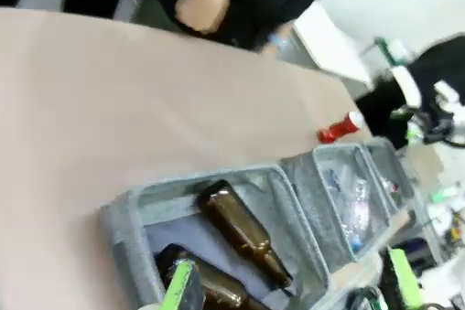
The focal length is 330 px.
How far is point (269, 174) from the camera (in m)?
0.527
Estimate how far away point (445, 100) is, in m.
0.756
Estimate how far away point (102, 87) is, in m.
0.463
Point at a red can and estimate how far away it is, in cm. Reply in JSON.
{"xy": [354, 122], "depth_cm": 76.7}
